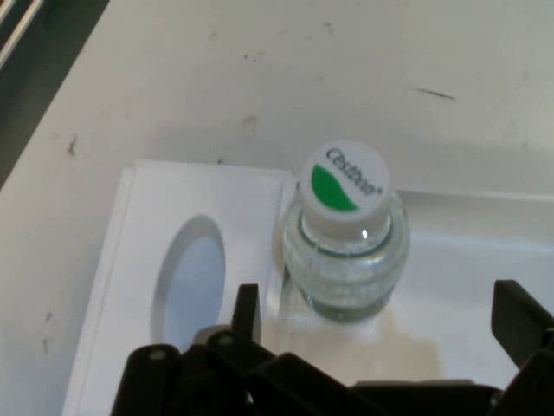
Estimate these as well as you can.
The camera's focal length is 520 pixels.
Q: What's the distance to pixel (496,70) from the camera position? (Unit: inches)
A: 15.8 in.
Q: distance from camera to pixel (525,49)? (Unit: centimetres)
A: 40.4 cm.
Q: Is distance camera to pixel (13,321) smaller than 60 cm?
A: Yes.
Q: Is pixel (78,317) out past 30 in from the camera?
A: No.
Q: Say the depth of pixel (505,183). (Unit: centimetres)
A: 37.1 cm.
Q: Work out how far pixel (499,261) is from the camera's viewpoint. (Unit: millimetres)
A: 351 mm.
